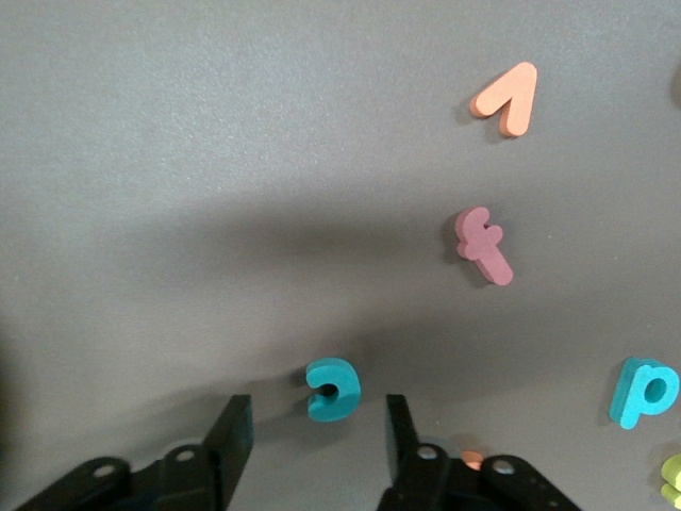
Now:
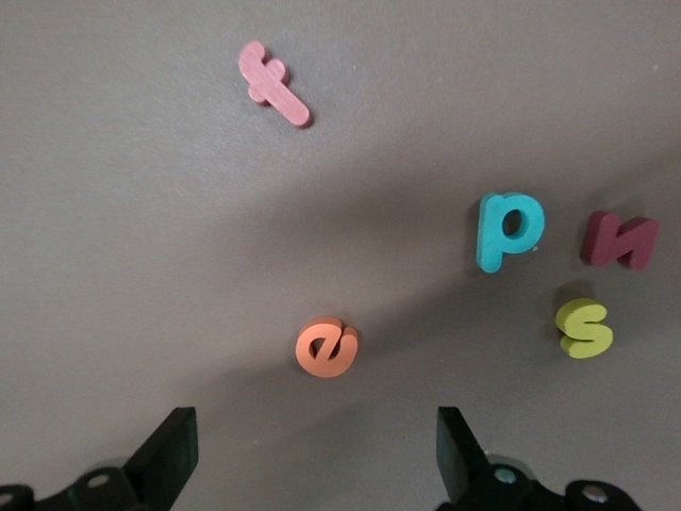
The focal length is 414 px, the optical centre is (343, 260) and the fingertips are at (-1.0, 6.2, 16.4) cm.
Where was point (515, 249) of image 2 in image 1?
[650, 411]
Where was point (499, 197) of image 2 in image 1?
[648, 366]
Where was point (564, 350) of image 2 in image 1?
[664, 497]
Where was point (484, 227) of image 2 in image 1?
[630, 389]
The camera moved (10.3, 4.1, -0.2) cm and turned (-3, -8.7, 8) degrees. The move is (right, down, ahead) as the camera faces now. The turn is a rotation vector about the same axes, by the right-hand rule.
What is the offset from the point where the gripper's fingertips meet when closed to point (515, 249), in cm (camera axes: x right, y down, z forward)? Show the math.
Same point in image 1: (650, 411)
Lens distortion: small
Without the rotation = (650, 411) rotated by (3, 8.7, -8) degrees = (774, 352)
Parallax in x = 774 - 515 = 259 px
Pixels from centre = 774 - 343 = 431 px
Depth = (focal length × move right - pixels from centre × move ahead) / parallax = (414 × 10.3 - 431 × (-0.2)) / 259 = (4264.2 - (-86.2)) / 259 = 4350.4 / 259 = 16.8 cm
Right of the camera = (x - centre x) × depth / focal length = (515 - 343) × 16.8 / 414 = 7.0 cm
Down from the camera = (y - centre y) × depth / focal length = (249 - 260) × 16.8 / 414 = -0.4 cm
Offset = (right, down, depth) - fingertips = (7.0, -0.4, 16.8) - (-1.0, 6.2, 16.4) = (8.0, -6.6, 0.4) cm
Between the fingers? no
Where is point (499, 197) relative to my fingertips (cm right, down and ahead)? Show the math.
Same point in image 1: (648, 366)
Lens distortion: small
Without the rotation = (648, 366) rotated by (3, 8.7, -8) degrees = (767, 303)
Parallax in x = 767 - 499 = 268 px
Pixels from centre = 767 - 343 = 424 px
Depth = (focal length × move right - pixels from centre × move ahead) / parallax = (414 × 10.3 - 424 × (-0.2)) / 268 = (4264.2 - (-84.8)) / 268 = 4349 / 268 = 16.2 cm
Right of the camera = (x - centre x) × depth / focal length = (499 - 343) × 16.2 / 414 = 6.1 cm
Down from the camera = (y - centre y) × depth / focal length = (197 - 260) × 16.2 / 414 = -2.5 cm
Offset = (right, down, depth) - fingertips = (6.1, -2.5, 16.2) - (-1.0, 6.2, 16.4) = (7.1, -8.7, -0.2) cm
Between the fingers? no
